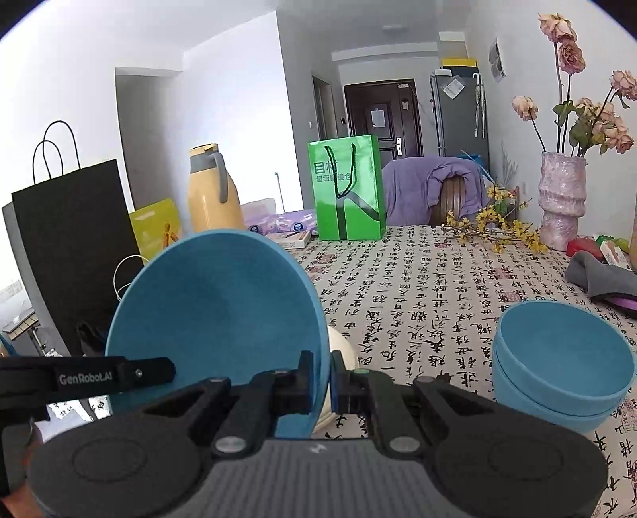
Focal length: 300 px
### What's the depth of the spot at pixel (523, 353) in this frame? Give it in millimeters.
255 mm.

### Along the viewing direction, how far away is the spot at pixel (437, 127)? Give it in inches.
106.4 in.

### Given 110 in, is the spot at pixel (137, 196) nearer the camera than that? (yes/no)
No.

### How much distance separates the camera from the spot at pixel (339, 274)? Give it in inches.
23.3 in.

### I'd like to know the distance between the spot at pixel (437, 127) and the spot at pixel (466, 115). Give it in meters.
0.363 m.

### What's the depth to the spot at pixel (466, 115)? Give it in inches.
97.2 in.

